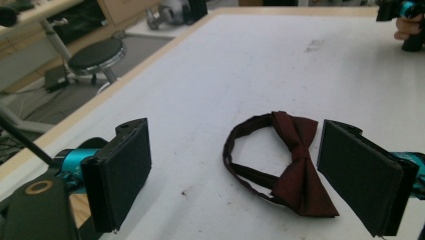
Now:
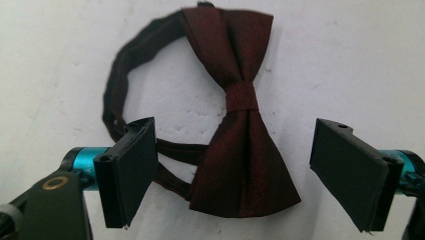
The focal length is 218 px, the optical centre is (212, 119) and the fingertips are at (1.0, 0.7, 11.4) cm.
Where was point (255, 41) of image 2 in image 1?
[308, 130]
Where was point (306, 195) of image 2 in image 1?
[343, 214]
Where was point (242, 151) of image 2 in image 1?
[302, 178]
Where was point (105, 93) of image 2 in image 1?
[225, 144]
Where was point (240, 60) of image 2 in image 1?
[300, 136]
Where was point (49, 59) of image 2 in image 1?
[190, 128]
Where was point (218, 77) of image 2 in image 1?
[289, 142]
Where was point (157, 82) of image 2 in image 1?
[251, 145]
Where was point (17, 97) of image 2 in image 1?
[169, 143]
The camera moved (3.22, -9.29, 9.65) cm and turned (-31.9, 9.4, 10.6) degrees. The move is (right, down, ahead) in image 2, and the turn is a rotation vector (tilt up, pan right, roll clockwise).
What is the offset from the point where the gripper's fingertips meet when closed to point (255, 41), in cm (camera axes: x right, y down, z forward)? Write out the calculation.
In image 1: (308, 130)
Lens distortion: small
With the camera's turn undone = (308, 130) rotated by (31.9, -9.4, -10.6) degrees = (267, -16)
Disparity in y = -16 - 41 = -57 px
Pixels from centre = -16 - 119 = -135 px
Depth = (focal length * move down - pixels from centre * move ahead) / disparity = (218 * (-9.29) - (-135) * 9.65) / (-57) = (-2025.22 - (-1302.75)) / (-57) = -722.47 / (-57) = 12.7 cm
Right of the camera = (x - centre x) * depth / focal length = (255 - 212) * 12.7 / 218 = 2.5 cm
Down from the camera = (y - centre y) * depth / focal length = (41 - 119) * 12.7 / 218 = -4.5 cm
Offset = (right, down, depth) - fingertips = (2.5, -4.5, 12.7) - (1.0, 0.7, 11.4) = (1.5, -5.2, 1.3) cm
Between the fingers? no
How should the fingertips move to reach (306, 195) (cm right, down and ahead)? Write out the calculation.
In image 1: (343, 214)
Lens distortion: small
With the camera's turn undone = (343, 214) rotated by (31.9, -9.4, -10.6) degrees = (296, 66)
Disparity in y = 66 - 195 = -129 px
Pixels from centre = 66 - 119 = -53 px
Depth = (focal length * move down - pixels from centre * move ahead) / disparity = (218 * (-9.29) - (-53) * 9.65) / (-129) = (-2025.22 - (-511.45)) / (-129) = -1513.77 / (-129) = 11.7 cm
Right of the camera = (x - centre x) * depth / focal length = (306 - 212) * 11.7 / 218 = 5.0 cm
Down from the camera = (y - centre y) * depth / focal length = (195 - 119) * 11.7 / 218 = 4.1 cm
Offset = (right, down, depth) - fingertips = (5.0, 4.1, 11.7) - (1.0, 0.7, 11.4) = (4.0, 3.4, 0.3) cm
Between the fingers? no
